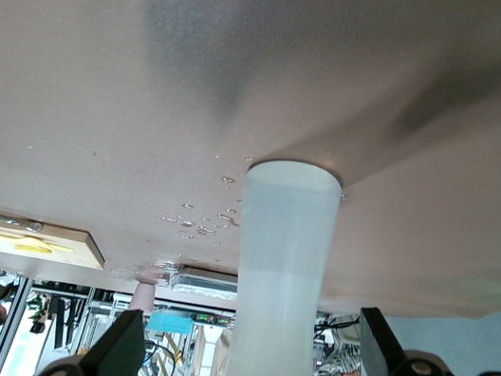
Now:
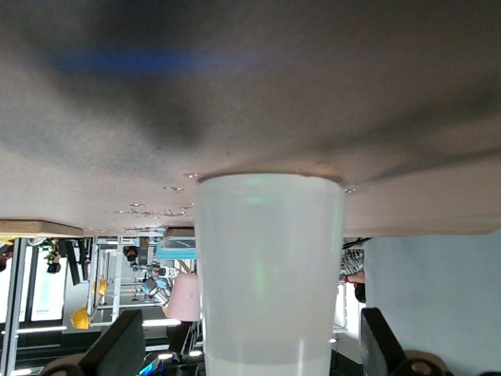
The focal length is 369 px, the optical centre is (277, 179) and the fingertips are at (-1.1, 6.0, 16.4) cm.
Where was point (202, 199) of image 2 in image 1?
[249, 188]
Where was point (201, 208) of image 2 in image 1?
[247, 198]
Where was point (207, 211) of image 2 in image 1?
[251, 201]
